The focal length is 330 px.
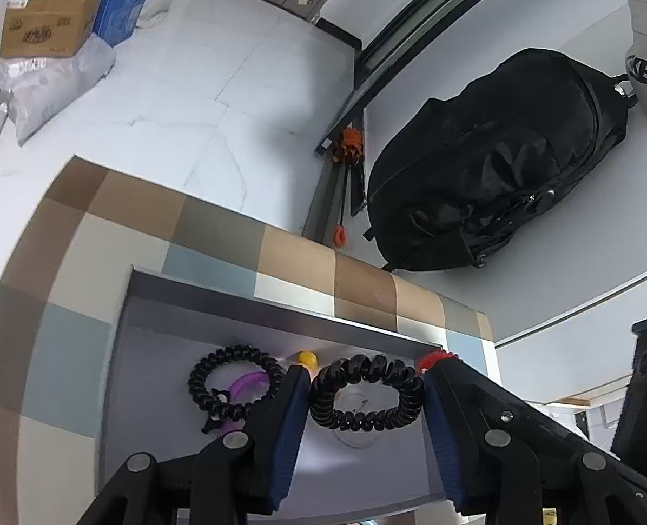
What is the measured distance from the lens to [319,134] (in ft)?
3.731

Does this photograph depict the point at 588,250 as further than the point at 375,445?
Yes

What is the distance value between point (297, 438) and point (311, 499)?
10.4 cm

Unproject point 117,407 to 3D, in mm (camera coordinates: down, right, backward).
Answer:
(68, -105, -131)

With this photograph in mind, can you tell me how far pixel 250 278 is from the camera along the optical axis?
219 mm

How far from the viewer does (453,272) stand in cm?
56.5

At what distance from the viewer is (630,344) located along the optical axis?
1.502ft

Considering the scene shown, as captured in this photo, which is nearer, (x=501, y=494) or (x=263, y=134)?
(x=501, y=494)

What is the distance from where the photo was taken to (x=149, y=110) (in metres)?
0.773

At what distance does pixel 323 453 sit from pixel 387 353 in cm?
7.3

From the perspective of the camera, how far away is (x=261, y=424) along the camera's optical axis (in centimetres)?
8.2

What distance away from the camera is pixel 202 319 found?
153mm

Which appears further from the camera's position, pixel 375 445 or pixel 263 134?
pixel 263 134

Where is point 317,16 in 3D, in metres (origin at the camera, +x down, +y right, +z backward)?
(-1.625, -0.098, -1.759)

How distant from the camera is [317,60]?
4.937 feet

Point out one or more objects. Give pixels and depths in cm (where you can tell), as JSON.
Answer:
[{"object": "white round badge", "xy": [357, 438]}, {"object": "black spiral hair tie", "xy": [365, 392]}, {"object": "black backpack", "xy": [495, 164], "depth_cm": 36.9}, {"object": "open grey box", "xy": [278, 313], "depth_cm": 15.2}, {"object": "checked tablecloth", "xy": [67, 305]}, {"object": "purple bracelet", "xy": [249, 380]}]

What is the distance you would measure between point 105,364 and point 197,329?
0.227ft

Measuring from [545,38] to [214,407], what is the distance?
2.950 ft
